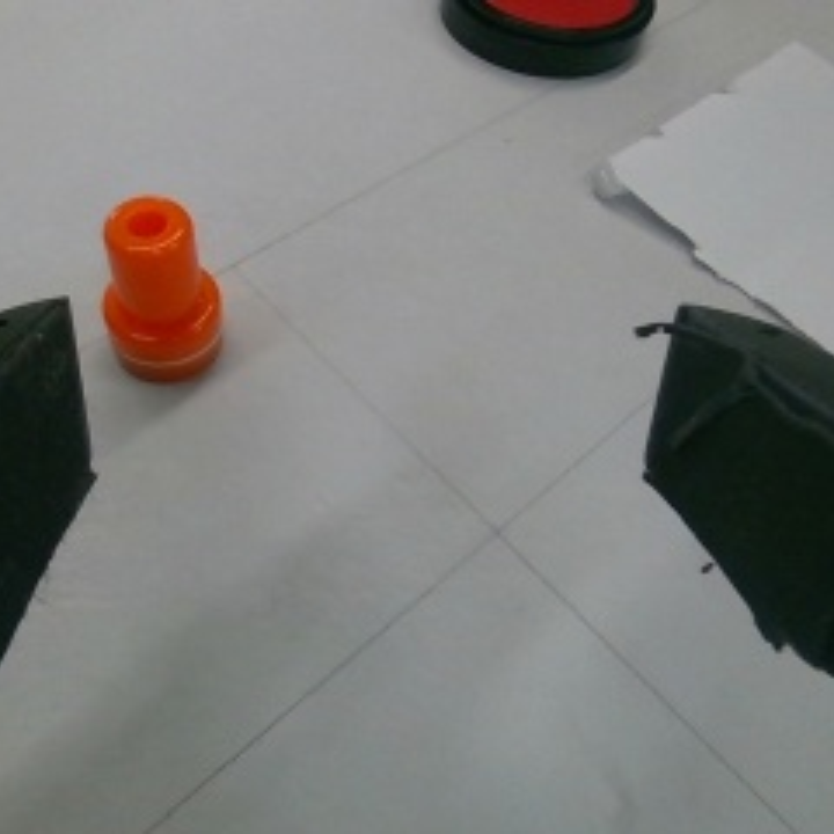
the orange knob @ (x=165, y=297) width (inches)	0.9
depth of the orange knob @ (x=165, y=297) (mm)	151
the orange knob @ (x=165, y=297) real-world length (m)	0.038
